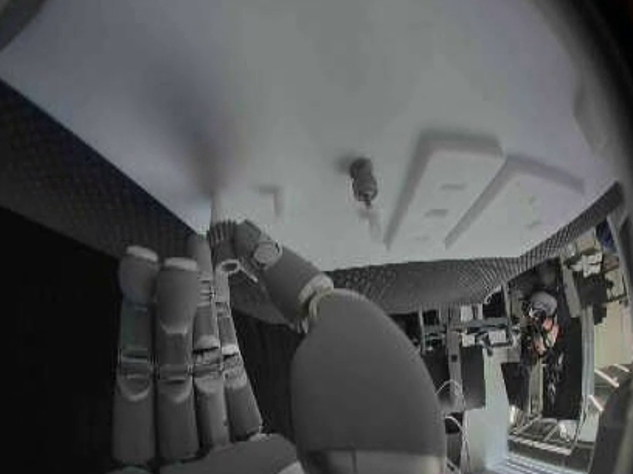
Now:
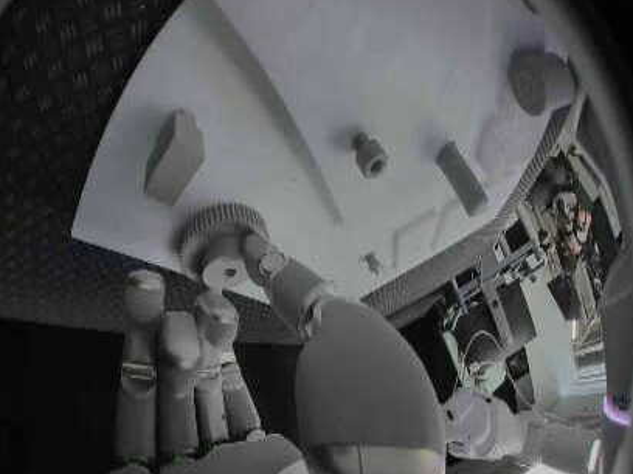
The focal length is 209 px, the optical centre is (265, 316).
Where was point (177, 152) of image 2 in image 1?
moved
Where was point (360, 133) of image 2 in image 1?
moved
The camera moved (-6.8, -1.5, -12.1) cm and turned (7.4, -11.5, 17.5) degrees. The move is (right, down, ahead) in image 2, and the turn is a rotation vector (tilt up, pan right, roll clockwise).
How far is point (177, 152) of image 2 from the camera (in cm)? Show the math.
In image 1: it moved, so can't triangulate
Depth by eye ≈ 5.4 cm
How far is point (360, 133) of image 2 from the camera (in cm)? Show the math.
In image 1: it moved, so can't triangulate
Depth by eye ≈ 7.8 cm
